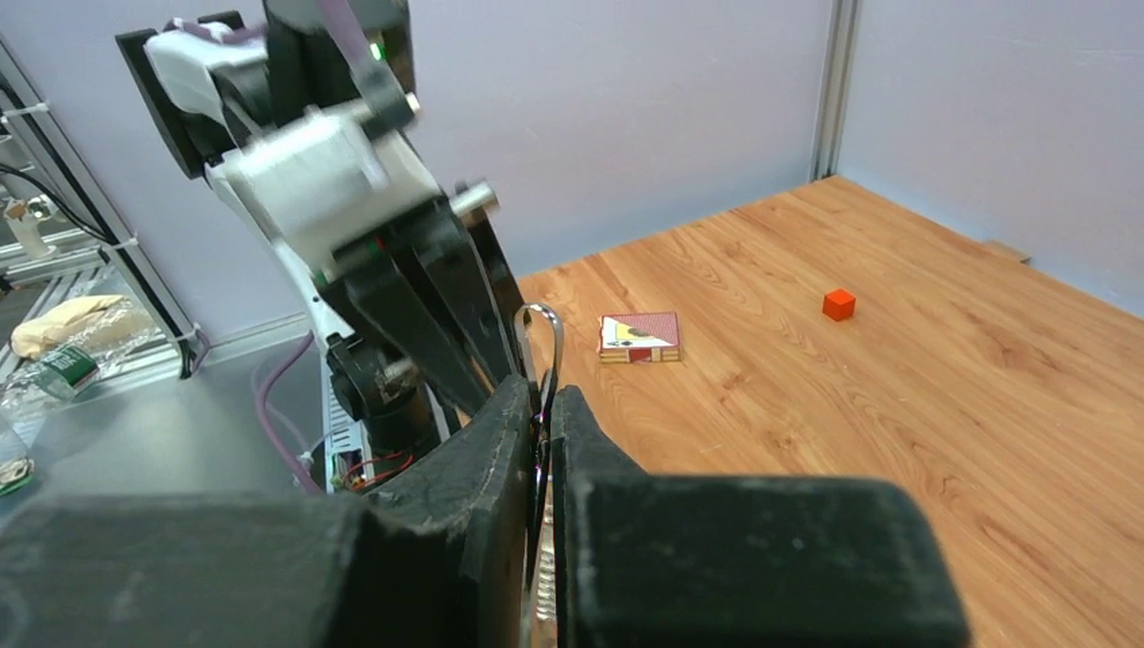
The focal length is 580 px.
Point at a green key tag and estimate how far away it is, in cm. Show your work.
Location: (69, 365)
Endpoints: (46, 354), (82, 389)
Size in pixels = √((82 − 46)² + (389 − 354)²) = 50 px
Physical size ≈ 5.9 cm
Distance = focal length × physical size / size in pixels = 580 × 5.9 / 50 = 68.4 cm
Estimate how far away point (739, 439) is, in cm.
55.5
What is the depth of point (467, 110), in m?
0.752
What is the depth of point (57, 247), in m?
1.053
